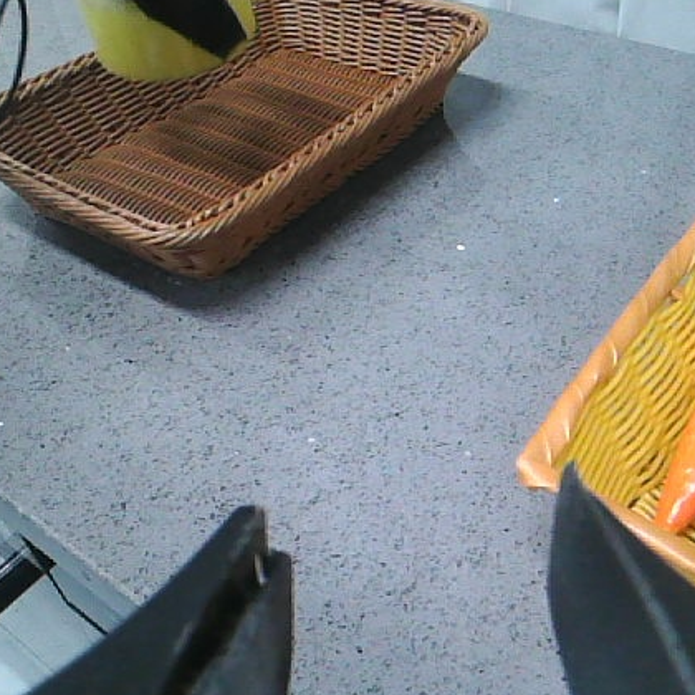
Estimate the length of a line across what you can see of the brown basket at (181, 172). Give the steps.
Actual size ≈ 34.5 cm
Opposite edges: (45, 213), (479, 16)
Size in the image = √((479 - 45)² + (213 - 16)²) = 477 px
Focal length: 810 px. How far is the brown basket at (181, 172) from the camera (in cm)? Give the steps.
Distance = focal length × actual size / size in the image = 810 × 34.5 / 477 = 58.6 cm
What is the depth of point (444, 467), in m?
0.401
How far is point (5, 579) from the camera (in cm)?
61.6
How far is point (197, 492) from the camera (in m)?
0.398
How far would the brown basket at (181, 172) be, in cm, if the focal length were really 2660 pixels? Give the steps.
Distance = focal length × actual size / size in the image = 2660 × 34.5 / 477 = 192.4 cm
